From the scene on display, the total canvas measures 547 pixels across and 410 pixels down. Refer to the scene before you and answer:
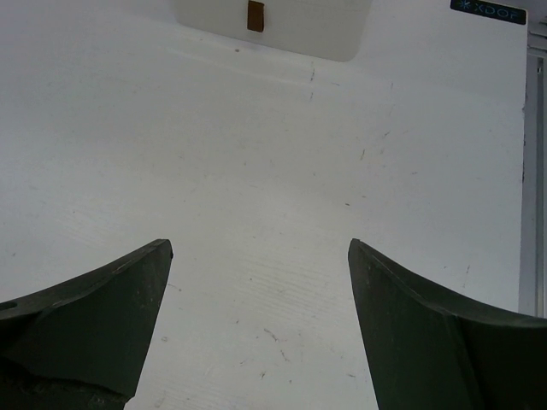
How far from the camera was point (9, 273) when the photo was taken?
1.134ft

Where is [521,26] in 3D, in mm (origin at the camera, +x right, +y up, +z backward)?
(356, 264, -476)

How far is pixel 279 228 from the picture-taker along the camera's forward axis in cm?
36.3

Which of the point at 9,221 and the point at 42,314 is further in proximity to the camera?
the point at 9,221

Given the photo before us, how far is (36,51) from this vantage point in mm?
458

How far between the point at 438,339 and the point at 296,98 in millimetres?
394

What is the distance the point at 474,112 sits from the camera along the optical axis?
41.8 cm

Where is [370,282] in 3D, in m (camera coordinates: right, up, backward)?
(0.034, -0.025, -0.117)

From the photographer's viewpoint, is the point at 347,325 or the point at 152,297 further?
the point at 347,325

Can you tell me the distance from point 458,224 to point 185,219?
29.9 cm

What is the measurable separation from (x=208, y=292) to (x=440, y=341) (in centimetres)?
29.3

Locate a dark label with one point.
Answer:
[487, 9]

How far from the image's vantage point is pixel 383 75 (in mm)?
440

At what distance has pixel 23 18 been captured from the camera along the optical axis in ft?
1.57

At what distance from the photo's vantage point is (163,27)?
0.47 m

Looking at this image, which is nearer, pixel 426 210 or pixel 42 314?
pixel 42 314

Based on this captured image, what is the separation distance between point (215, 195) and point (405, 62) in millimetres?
312

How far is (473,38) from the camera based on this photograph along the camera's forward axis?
46.6 cm
